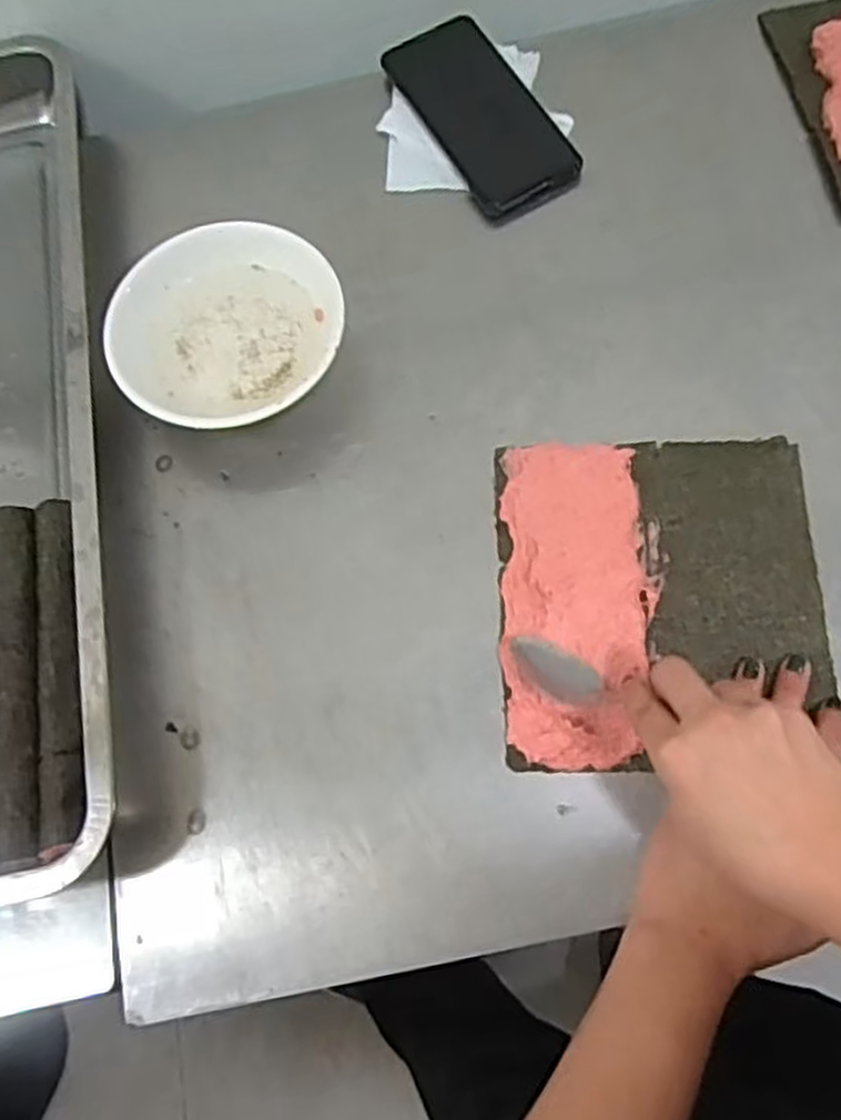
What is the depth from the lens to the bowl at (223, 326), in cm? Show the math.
Edge pixels: (101, 330), (345, 328)
True size across the view ≈ 15.5 cm
Size in pixels = sqrt((345 - 101)^2 + (330 - 328)^2) = 244 px
Focal length ≈ 820 px
Distance = focal length * true size / size in pixels = 820 * 15.5 / 244 = 52.1 cm
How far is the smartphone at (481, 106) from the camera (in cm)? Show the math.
Edge pixels: (424, 31), (542, 201)
True size across the view ≈ 14.7 cm
Size in pixels = sqrt((542 - 424)^2 + (201 - 31)^2) = 207 px
Distance = focal length * true size / size in pixels = 820 * 14.7 / 207 = 58.2 cm
